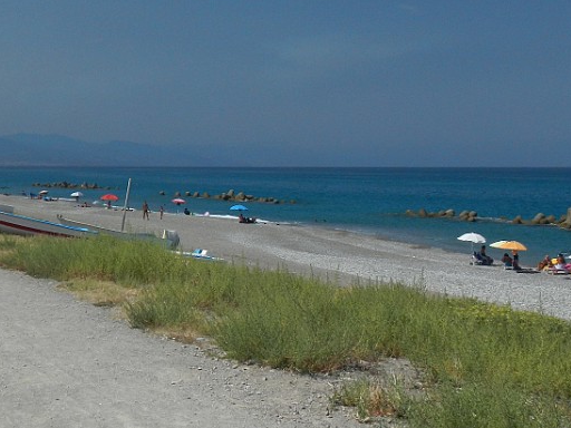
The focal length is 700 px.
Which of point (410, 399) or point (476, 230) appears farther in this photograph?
point (476, 230)

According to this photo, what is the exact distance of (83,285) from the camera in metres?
11.2

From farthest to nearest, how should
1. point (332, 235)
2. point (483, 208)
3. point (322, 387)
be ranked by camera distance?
point (483, 208)
point (332, 235)
point (322, 387)

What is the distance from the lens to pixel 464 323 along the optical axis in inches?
322

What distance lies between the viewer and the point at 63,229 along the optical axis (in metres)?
19.8

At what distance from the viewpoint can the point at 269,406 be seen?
19.4 ft

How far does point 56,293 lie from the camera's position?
10770 millimetres

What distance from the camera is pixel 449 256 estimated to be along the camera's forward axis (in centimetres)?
3234

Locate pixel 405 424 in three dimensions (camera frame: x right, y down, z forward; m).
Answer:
(0.91, 1.60, 5.48)

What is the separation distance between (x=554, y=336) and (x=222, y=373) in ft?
12.4

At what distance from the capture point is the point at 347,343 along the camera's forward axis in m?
7.15

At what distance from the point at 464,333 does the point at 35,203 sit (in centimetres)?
5825

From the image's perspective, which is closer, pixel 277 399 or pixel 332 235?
pixel 277 399

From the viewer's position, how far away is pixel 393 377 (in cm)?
657

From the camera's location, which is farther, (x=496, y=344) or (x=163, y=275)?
(x=163, y=275)

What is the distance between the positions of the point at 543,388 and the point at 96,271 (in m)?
7.92

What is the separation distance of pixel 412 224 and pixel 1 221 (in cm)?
3537

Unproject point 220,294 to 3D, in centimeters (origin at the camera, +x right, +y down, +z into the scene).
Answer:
(-93, 114, 997)

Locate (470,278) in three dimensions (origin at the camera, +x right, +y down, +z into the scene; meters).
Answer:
(6.35, 2.19, 24.59)

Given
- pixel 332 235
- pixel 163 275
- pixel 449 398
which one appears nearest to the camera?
pixel 449 398

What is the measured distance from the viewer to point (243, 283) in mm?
10273

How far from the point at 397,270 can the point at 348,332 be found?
61.1 ft

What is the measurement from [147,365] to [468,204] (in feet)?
235
